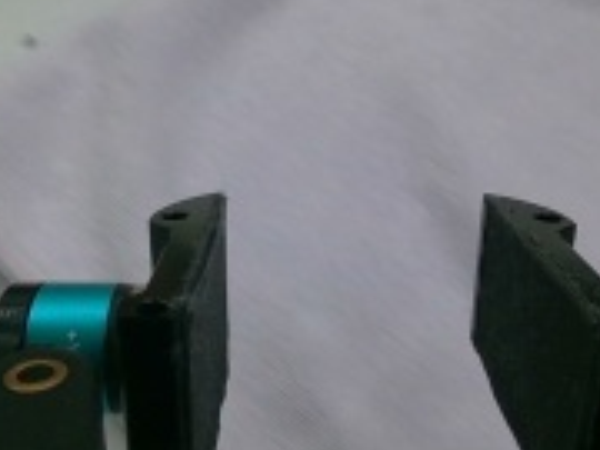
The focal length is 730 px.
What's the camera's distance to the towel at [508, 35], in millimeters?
Maybe 270 millimeters.
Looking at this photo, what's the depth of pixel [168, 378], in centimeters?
7.4 centimeters from the camera.
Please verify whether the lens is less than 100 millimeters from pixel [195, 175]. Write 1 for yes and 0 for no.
0
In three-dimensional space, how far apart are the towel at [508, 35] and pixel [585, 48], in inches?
1.1 inches
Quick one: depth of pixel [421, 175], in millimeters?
224 millimeters, roughly.
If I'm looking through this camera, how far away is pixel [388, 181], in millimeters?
The depth is 222 millimeters.
